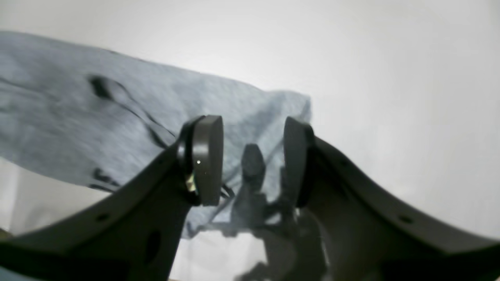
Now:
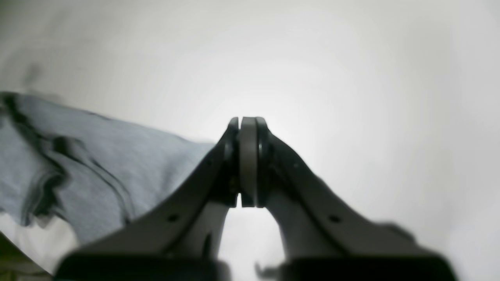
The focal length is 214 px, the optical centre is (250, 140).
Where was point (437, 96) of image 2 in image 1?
[392, 36]
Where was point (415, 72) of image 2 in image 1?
[377, 11]
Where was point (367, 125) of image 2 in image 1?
[334, 62]
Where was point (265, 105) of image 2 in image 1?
[235, 36]
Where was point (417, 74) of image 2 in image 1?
[379, 13]
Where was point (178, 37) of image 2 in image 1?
out of view
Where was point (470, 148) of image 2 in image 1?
[409, 84]
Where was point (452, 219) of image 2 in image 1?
[390, 142]
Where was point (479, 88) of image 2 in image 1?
[424, 31]
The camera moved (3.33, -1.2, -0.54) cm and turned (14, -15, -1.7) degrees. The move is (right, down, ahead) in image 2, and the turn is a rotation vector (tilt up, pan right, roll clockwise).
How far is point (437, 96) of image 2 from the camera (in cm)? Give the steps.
Match in image 1: (392, 36)
Lens distortion: small
Without the rotation = (392, 36) rotated by (-14, 15, 1.7) degrees = (475, 84)
Shift in x = 475 - 437 = 38 px
Pixels from centre = 475 - 250 = 225 px
Depth = (focal length · move right - pixels from centre · move ahead) / shift = (214 · 3.33 - 225 · (-0.54)) / 38 = (712.62 - (-121.5)) / 38 = 834.12 / 38 = 22.0 cm
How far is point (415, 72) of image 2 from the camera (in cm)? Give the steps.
Match in image 1: (377, 11)
Lens distortion: small
Without the rotation = (377, 11) rotated by (-14, 15, 1.7) degrees = (450, 61)
Shift in x = 450 - 415 = 35 px
Pixels from centre = 450 - 250 = 200 px
Depth = (focal length · move right - pixels from centre · move ahead) / shift = (214 · 3.33 - 200 · (-0.54)) / 35 = (712.62 - (-108)) / 35 = 820.62 / 35 = 23.4 cm
